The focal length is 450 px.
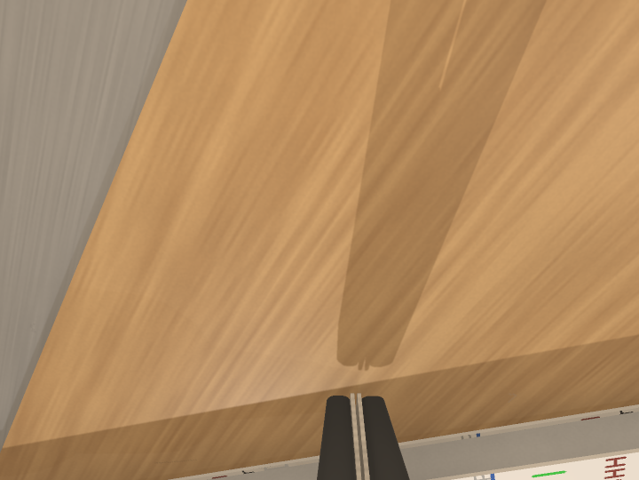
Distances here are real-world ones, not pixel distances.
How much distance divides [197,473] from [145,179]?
95mm

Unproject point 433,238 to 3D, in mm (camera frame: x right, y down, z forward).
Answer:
(25, 0, 100)

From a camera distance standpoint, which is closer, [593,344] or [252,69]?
[252,69]

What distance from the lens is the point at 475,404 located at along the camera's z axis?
0.124 metres

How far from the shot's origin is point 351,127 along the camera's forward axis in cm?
8.8

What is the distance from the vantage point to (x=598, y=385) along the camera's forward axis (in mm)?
120

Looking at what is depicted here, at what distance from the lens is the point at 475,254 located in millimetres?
102

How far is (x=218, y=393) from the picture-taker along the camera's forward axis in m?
0.123

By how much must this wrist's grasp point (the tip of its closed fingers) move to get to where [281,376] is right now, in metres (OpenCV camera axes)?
(-0.019, -0.008, 0.004)

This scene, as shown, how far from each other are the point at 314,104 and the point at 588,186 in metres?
0.059

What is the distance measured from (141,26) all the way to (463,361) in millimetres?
104

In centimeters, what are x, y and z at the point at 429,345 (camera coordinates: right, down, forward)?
(2.8, 2.7, 11.4)

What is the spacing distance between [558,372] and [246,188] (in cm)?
9.3

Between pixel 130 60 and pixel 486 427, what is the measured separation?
12.7cm

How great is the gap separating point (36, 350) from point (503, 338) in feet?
0.397

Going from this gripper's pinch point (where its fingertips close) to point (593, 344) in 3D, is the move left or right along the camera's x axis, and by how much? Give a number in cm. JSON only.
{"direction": "right", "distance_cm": 6.0}

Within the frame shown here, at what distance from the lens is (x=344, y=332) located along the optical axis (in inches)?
4.43

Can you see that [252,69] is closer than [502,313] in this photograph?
Yes

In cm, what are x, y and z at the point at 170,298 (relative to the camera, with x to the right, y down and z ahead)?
(-3.6, 1.4, 10.8)

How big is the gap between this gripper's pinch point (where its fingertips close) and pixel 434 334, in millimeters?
29

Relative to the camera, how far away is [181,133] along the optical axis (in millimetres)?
89

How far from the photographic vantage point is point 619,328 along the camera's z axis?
111mm

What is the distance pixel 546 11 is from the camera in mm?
79
